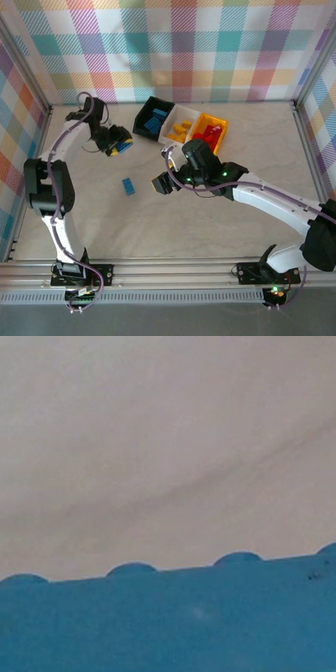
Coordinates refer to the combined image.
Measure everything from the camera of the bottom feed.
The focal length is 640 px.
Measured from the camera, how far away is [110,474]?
0.209 m

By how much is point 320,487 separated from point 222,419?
62 mm

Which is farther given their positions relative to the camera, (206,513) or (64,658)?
(206,513)

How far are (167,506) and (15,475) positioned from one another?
2.23 inches

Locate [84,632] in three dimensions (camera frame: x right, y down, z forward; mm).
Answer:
(-10, 15, 78)

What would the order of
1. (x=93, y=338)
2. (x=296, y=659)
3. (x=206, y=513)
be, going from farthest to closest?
1. (x=206, y=513)
2. (x=93, y=338)
3. (x=296, y=659)

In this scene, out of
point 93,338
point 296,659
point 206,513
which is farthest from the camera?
point 206,513

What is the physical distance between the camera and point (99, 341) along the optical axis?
0.619ft

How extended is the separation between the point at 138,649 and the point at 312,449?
18.8cm

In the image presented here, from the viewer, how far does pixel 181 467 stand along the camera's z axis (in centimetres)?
22.2

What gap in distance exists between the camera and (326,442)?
25.1cm

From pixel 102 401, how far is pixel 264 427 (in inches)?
2.61

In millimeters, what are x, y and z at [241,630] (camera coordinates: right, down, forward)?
(9, 15, 77)

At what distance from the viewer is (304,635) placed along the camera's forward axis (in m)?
0.076

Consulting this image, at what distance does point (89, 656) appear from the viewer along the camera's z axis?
76 millimetres

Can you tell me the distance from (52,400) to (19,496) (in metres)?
0.032

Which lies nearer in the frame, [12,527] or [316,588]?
[316,588]

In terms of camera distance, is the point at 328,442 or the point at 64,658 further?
the point at 328,442

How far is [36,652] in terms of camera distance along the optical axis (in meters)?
0.076

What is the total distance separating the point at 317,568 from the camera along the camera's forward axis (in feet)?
0.276

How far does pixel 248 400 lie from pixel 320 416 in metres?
0.037

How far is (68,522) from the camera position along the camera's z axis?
20.9 centimetres

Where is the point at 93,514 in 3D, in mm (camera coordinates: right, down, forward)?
(-25, 3, 212)
